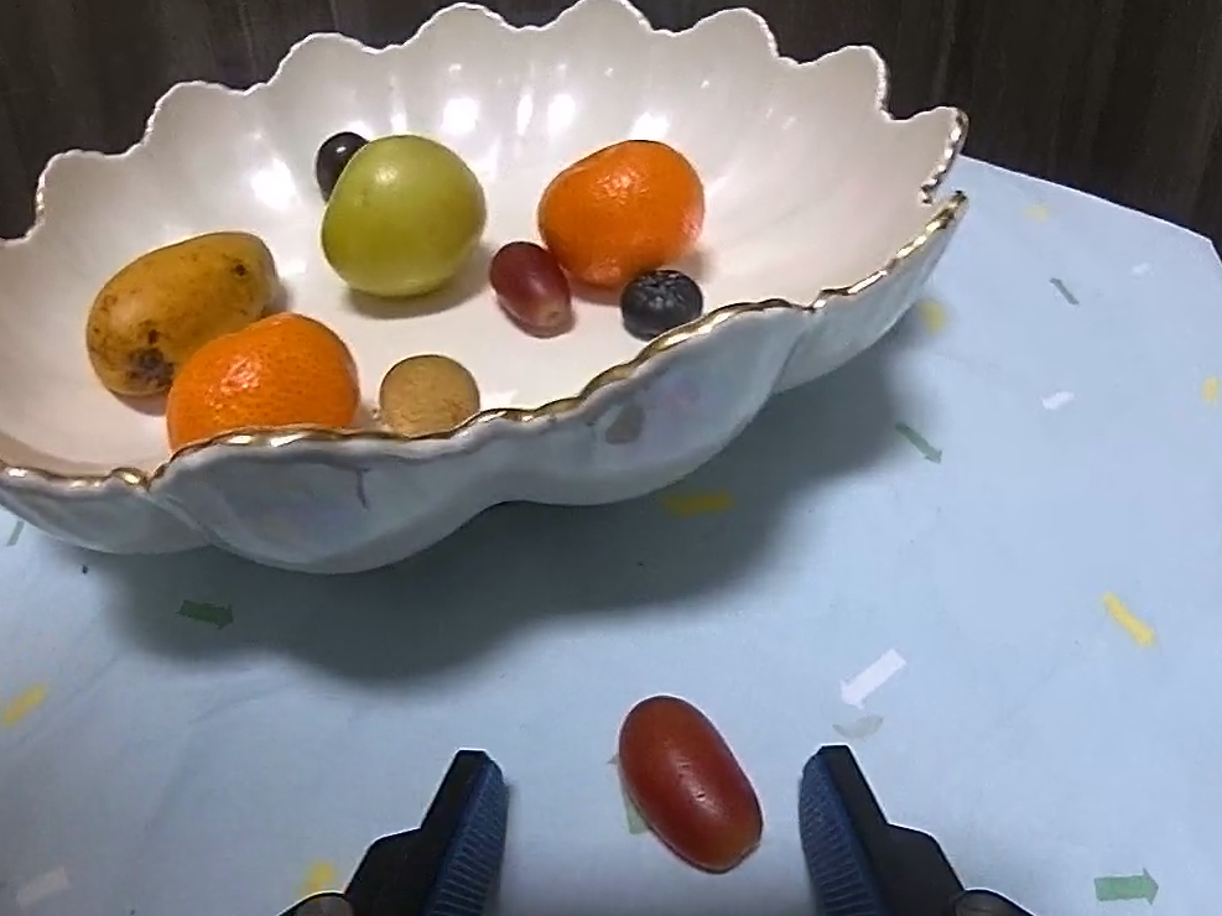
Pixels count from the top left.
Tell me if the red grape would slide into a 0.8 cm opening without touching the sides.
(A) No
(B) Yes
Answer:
(A) No
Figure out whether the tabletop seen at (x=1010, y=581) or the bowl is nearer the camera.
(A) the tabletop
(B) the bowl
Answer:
(B) the bowl
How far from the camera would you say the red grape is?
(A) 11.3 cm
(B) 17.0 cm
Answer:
(A) 11.3 cm
